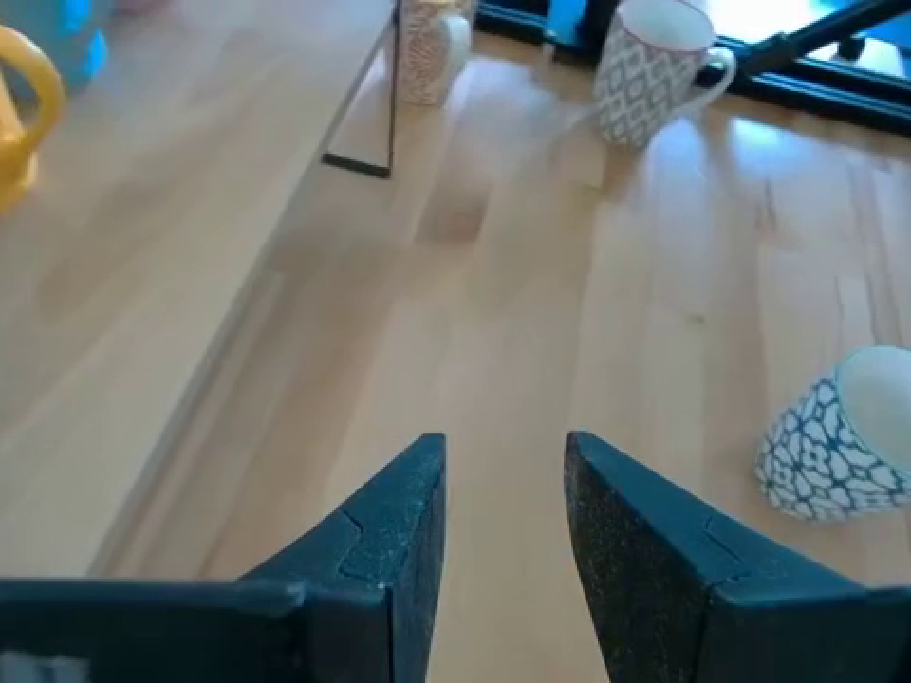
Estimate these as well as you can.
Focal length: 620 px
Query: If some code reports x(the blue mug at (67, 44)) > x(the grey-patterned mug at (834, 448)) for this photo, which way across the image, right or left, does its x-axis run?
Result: Left.
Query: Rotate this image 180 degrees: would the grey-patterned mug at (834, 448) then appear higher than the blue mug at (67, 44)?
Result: Yes.
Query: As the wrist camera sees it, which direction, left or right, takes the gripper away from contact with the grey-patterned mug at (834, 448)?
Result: Left.
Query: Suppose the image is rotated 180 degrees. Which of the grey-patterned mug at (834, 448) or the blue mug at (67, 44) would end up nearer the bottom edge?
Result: The blue mug.
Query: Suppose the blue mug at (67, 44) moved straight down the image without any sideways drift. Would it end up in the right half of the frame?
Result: No.
